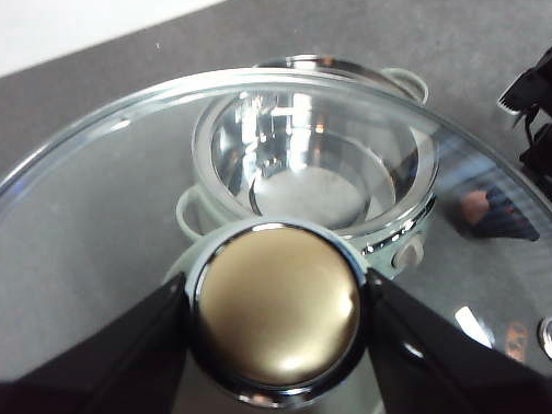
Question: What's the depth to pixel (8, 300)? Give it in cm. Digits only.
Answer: 52.0

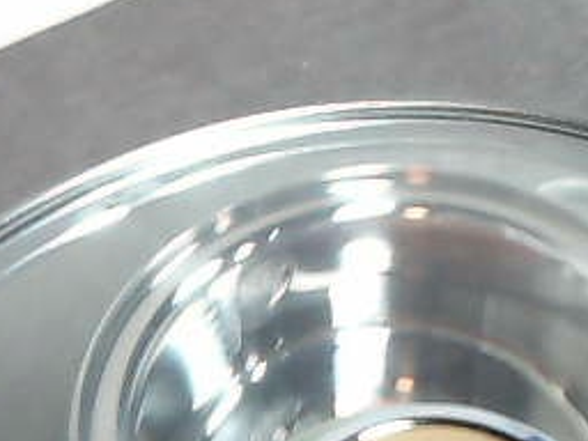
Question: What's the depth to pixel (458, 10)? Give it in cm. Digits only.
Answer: 75.8

